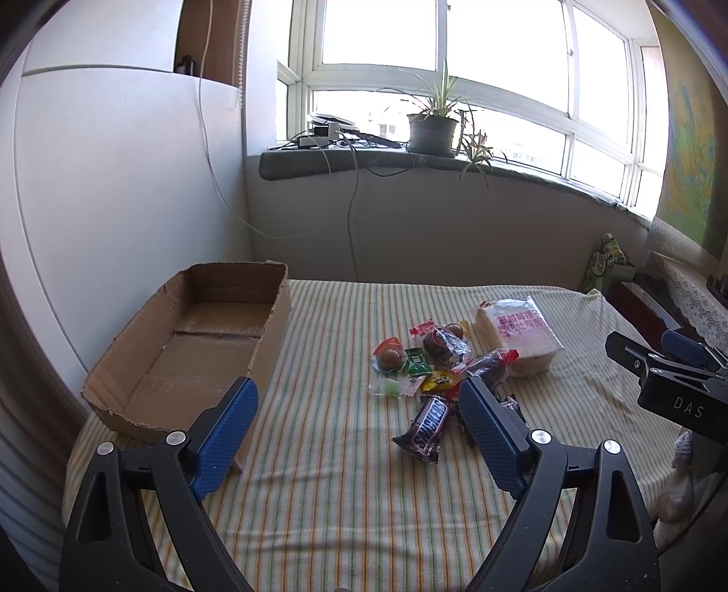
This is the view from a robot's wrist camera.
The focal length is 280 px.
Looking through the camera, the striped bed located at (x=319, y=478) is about 0.187 m away.
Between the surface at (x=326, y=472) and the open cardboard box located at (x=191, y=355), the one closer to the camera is the surface at (x=326, y=472).
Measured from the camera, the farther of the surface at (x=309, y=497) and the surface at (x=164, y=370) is the surface at (x=164, y=370).
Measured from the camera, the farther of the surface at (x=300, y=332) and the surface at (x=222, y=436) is the surface at (x=300, y=332).
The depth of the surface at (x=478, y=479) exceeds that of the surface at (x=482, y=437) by 0.102 m.
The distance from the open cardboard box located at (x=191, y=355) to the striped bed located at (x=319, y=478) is 0.209 m.
